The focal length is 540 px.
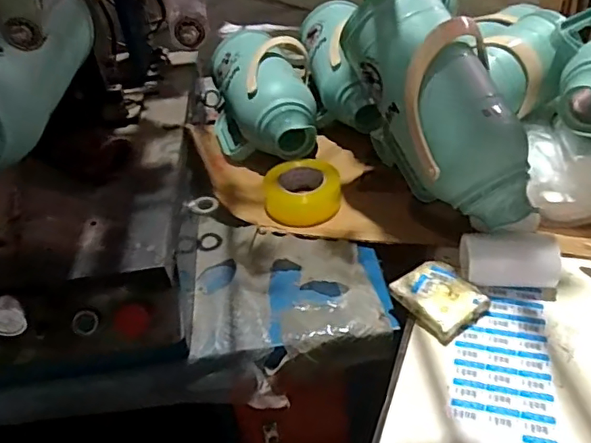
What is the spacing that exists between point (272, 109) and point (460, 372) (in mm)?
529

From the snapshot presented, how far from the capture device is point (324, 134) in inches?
41.11

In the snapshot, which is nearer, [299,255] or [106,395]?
[106,395]

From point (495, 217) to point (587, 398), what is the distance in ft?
0.75

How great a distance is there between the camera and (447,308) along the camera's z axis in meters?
0.68

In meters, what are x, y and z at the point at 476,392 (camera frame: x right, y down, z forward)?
(0.203, 0.190, 0.611)

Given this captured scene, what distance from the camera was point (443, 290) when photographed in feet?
2.28

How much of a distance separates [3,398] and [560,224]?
2.652ft

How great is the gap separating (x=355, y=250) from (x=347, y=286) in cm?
7.5

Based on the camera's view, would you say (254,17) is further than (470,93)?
Yes

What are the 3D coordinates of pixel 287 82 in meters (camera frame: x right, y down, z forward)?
(-0.014, -0.257, 0.975)

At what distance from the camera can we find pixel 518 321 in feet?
2.23

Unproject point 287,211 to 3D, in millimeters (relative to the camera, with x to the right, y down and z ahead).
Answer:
(-12, -17, 875)

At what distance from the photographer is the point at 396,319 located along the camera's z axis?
71.8 centimetres

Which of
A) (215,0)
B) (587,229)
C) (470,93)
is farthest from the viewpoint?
(215,0)

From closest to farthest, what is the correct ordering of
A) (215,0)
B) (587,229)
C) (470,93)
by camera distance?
(470,93)
(587,229)
(215,0)

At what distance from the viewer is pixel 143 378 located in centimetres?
71.5

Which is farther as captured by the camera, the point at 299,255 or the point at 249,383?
the point at 299,255

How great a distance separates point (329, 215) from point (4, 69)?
522 millimetres

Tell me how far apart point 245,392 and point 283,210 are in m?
0.29

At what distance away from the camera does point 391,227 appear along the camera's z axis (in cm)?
82.7

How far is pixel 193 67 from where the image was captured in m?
1.21

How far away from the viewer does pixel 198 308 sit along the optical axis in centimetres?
76.7
